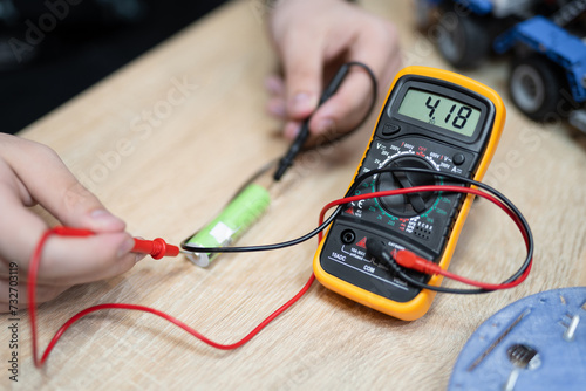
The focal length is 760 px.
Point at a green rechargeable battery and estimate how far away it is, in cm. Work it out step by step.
Pixel: (230, 223)
Edges: (191, 260), (265, 189)
Span in pixels = sqrt((265 - 191)^2 + (260 - 189)^2) = 103 px
Physical span ≈ 5.7 cm
Depth = focal length * physical span / span in pixels = 760 * 5.7 / 103 = 42.1 cm
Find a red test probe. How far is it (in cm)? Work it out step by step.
Pixel: (140, 244)
Edges: (52, 228), (178, 252)
Span in pixels = sqrt((178 - 52)^2 + (252 - 228)^2) = 128 px
Physical span ≈ 6.4 cm
Depth = focal length * physical span / span in pixels = 760 * 6.4 / 128 = 38.0 cm
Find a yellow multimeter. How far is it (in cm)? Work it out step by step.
Pixel: (414, 219)
Edges: (360, 301), (463, 76)
Span in pixels = sqrt((463 - 360)^2 + (301 - 76)^2) = 247 px
Physical span ≈ 12.5 cm
Depth = focal length * physical span / span in pixels = 760 * 12.5 / 247 = 38.5 cm
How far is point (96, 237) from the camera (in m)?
0.339
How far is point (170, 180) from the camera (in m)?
0.455
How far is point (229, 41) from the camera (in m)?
0.559
